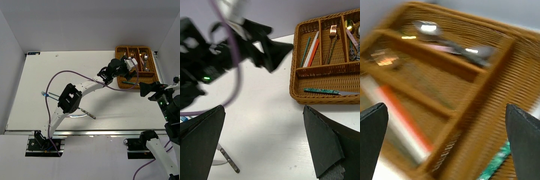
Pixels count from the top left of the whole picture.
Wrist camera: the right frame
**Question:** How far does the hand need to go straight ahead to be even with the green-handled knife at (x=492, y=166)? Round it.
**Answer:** 2 cm

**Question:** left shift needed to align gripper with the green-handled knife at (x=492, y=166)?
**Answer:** Nope

